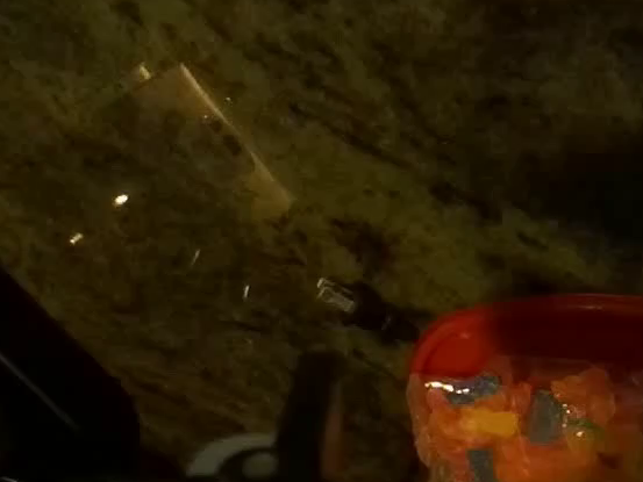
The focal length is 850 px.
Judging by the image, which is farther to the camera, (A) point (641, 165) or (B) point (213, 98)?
(B) point (213, 98)

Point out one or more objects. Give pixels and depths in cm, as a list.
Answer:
- red dish (587, 322): 38.9 cm

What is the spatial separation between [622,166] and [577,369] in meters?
0.103

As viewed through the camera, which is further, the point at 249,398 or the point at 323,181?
the point at 249,398

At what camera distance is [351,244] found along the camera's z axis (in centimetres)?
42.2

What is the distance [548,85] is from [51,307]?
0.309 meters

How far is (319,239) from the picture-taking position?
1.401 ft

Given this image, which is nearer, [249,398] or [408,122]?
[408,122]

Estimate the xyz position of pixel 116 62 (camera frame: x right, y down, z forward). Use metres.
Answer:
(-0.094, -0.083, 0.416)

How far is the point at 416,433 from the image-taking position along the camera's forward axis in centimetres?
43.6

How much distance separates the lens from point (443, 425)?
425 millimetres

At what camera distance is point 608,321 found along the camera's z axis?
15.17 inches

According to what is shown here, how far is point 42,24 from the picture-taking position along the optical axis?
0.419 meters

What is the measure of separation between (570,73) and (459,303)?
127 mm

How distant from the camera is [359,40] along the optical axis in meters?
0.372

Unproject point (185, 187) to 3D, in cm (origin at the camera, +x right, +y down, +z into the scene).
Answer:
(-6.7, -2.6, 43.7)

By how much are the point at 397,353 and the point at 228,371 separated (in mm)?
103

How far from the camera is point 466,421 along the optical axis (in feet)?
1.382
